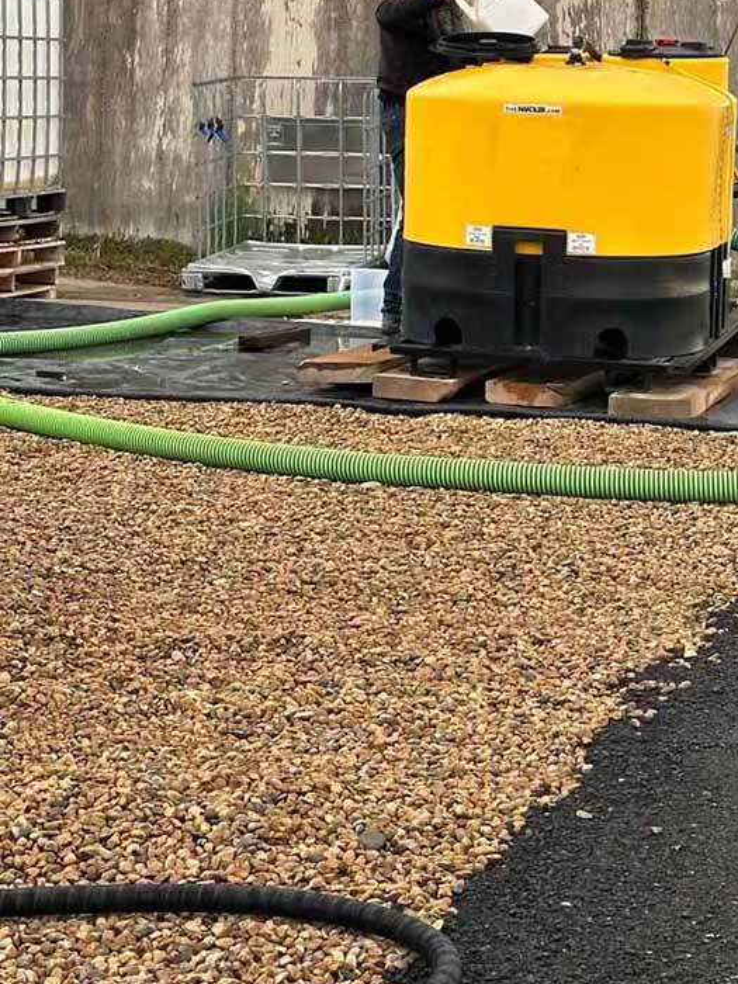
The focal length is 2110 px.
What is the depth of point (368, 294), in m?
10.570
